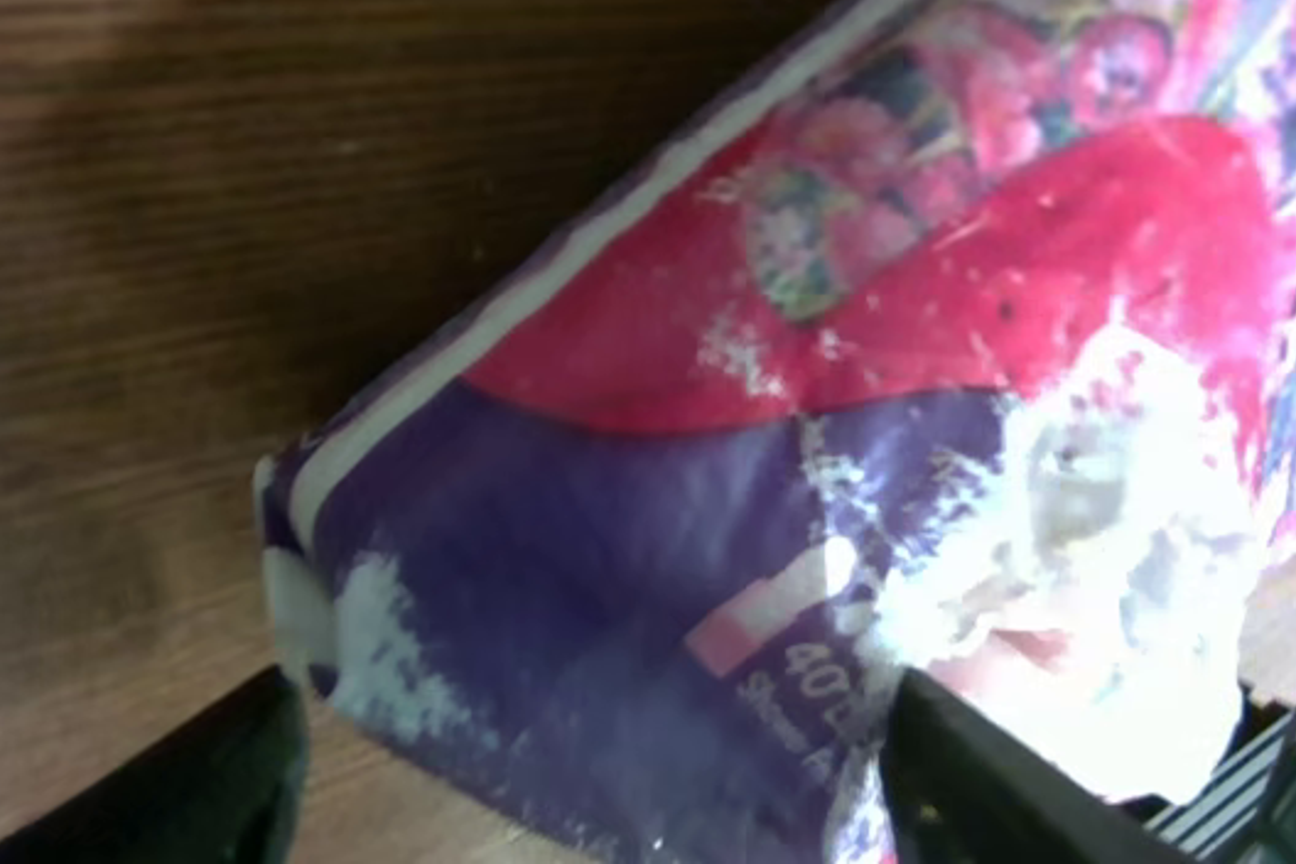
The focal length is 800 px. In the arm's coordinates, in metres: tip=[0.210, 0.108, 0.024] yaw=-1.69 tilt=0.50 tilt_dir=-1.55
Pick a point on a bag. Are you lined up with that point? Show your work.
Bag: pixel (852, 425)
Going straight down, the gripper lands at: (580, 712)
Offset right in the picture ≈ 0.027 m
Offset up in the picture ≈ 0.035 m
Picture right, in the arm's axes = (cos(yaw), sin(yaw)) = (cos(-1.69), sin(-1.69)) = (-0.119, -0.993)
Picture up, in the arm's axes = (-sin(yaw), cos(yaw)) = (0.993, -0.119)
Move = offset right * picture right + offset up * picture up = 0.027 * (-0.119, -0.993) + 0.035 * (0.993, -0.119) = (0.032, -0.031) m
New position = tip + move = (0.210, 0.108) + (0.032, -0.031) = (0.242, 0.077) m
Distance to move = sqrt(0.032^2 + (-0.031)^2) = 0.045 m
Lined up (within 0.02 m)? 0.045 >= 0.02, so no
